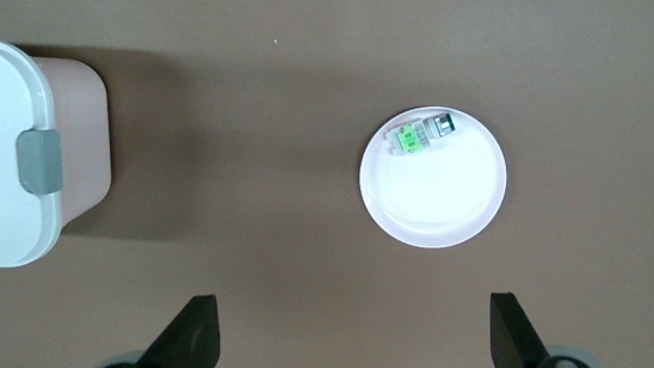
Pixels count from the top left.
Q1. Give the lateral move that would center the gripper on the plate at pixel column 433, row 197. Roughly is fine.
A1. 3 inches to the right

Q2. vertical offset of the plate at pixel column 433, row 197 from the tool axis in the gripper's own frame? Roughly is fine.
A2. 3 inches down

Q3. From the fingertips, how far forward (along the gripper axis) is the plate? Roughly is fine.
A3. 17 inches

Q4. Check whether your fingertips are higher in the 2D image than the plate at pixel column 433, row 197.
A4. no

